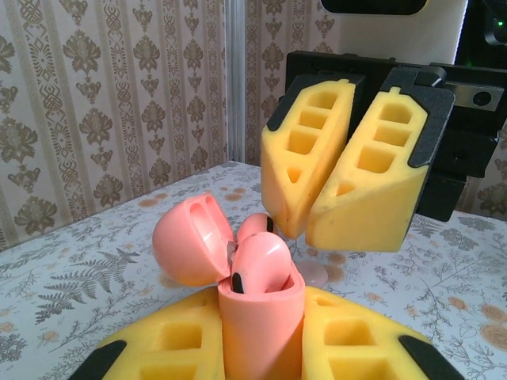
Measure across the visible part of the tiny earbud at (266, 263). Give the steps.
True size ~ 1.5 cm
Opposite edges: (233, 261), (291, 265)
Size in pixels = sqrt((291 - 233)**2 + (265 - 261)**2) = 58 px
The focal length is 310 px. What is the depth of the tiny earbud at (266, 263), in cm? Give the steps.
Distance from the camera = focal length * true size / size in pixels = 310 * 1.5 / 58 = 8.0 cm
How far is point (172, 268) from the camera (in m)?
0.07
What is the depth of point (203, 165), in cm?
89.4
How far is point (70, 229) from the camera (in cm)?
54.6
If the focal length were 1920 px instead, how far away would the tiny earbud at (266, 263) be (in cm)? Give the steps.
Distance from the camera = focal length * true size / size in pixels = 1920 * 1.5 / 58 = 49.7 cm
